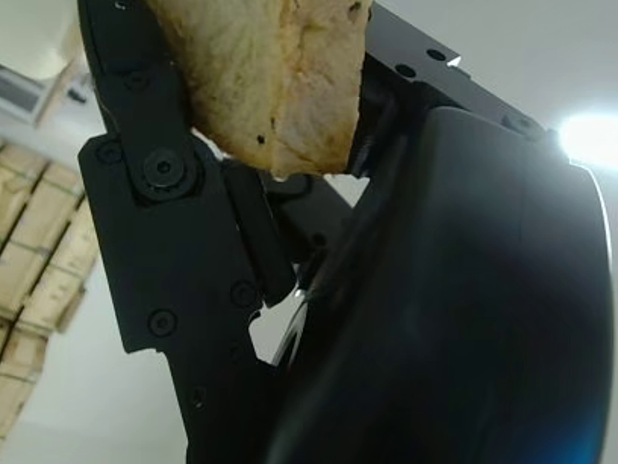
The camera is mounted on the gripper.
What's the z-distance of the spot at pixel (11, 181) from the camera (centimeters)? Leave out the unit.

273.3

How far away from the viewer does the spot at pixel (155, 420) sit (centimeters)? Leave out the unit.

380.0

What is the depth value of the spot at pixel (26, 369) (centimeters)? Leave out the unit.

300.2

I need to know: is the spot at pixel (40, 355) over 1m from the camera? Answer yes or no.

Yes.

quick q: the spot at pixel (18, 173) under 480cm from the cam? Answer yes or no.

Yes.

